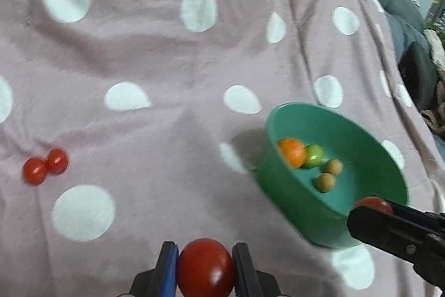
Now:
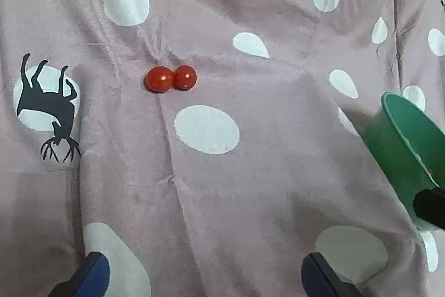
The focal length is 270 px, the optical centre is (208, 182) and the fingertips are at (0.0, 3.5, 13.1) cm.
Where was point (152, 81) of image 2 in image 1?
[27, 176]
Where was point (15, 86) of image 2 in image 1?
out of view
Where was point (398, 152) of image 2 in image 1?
[288, 181]
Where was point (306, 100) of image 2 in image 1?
[186, 145]
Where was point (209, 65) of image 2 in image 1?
[79, 139]
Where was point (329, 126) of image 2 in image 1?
[211, 170]
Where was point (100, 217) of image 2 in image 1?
out of view
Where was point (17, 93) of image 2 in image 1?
out of view
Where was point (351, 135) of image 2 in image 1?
[236, 173]
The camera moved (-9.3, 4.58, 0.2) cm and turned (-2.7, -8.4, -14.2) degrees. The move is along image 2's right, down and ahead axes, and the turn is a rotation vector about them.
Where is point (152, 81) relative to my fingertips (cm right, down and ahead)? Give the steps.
Same point in image 1: (27, 176)
Lens distortion: too large to triangulate
Estimated depth: about 27.4 cm
Right of the camera: about -6.0 cm
Down from the camera: about -10.9 cm
From the fingertips = (right, down, depth) - fingertips = (-6.0, -10.9, 27.4) - (0.0, 3.5, 13.1) = (-6.0, -14.4, 14.3) cm
If I closed now, would that point be between the fingertips? no
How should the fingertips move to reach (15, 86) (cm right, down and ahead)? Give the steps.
Same point in image 1: out of view, so can't triangulate
Estimated depth: about 18.2 cm
Right of the camera: about -17.1 cm
Down from the camera: about -8.5 cm
From the fingertips = (right, down, depth) - fingertips = (-17.1, -8.5, 18.2) - (0.0, 3.5, 13.1) = (-17.1, -12.0, 5.1) cm
If I closed now, would that point be between the fingertips? no
